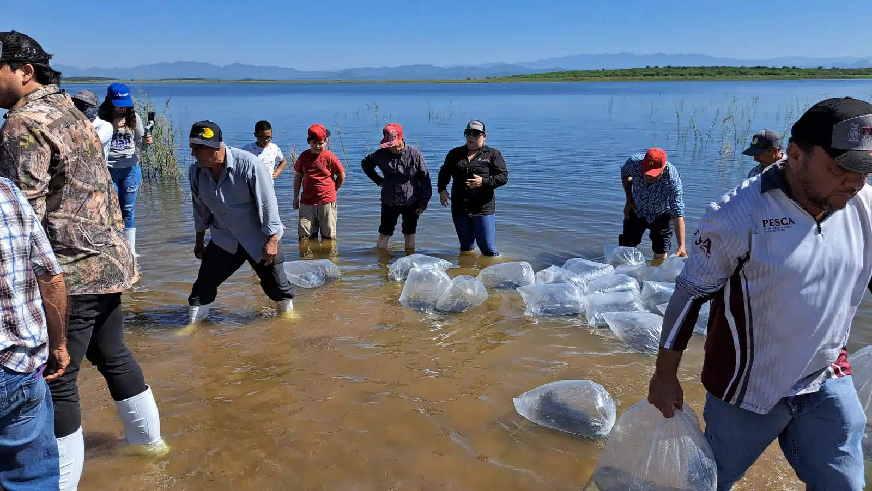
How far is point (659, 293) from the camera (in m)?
5.395
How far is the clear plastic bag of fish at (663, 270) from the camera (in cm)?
571.5
